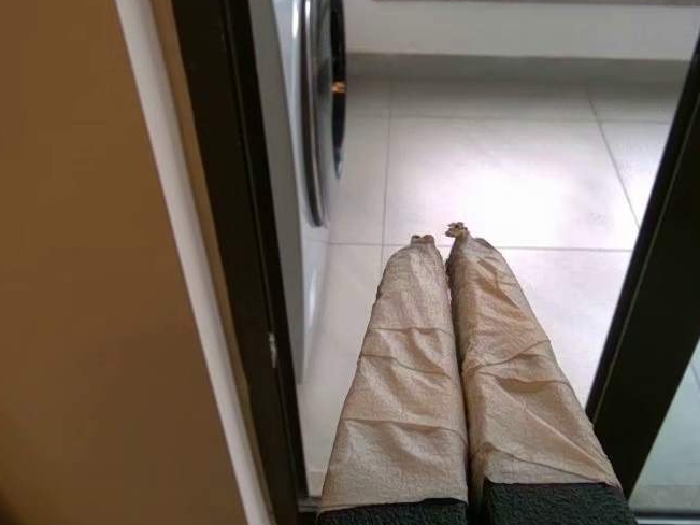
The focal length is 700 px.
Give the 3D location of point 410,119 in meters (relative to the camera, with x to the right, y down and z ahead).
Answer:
(0.175, -0.393, 1.975)

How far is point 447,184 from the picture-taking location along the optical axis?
1749 mm

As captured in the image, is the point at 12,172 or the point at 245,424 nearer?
the point at 12,172

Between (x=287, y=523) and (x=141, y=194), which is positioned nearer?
(x=141, y=194)

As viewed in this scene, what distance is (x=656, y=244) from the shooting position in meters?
0.643

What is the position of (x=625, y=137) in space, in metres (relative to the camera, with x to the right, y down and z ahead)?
(0.754, -0.339, 1.888)

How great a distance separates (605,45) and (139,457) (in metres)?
1.857

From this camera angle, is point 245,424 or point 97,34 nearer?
point 97,34

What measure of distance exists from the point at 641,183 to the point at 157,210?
151.4 cm

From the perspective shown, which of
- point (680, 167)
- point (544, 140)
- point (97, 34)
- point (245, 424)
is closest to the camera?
point (97, 34)

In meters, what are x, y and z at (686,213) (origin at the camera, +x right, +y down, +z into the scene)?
(0.304, -0.044, 0.616)

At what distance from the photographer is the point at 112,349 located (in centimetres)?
60.4

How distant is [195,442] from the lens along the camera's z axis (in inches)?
27.09

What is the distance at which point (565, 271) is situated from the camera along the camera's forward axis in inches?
59.08

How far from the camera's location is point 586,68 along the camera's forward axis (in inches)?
82.77

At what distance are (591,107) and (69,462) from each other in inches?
68.78

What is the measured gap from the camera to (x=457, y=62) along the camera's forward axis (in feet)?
6.942

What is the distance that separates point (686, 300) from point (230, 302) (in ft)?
1.481

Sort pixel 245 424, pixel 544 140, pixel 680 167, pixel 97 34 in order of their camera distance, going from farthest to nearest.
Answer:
pixel 544 140 → pixel 245 424 → pixel 680 167 → pixel 97 34

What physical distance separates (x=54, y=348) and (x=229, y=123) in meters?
0.246

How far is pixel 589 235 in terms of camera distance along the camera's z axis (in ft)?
5.217

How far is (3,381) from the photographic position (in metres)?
0.637

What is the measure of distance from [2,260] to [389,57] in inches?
68.16
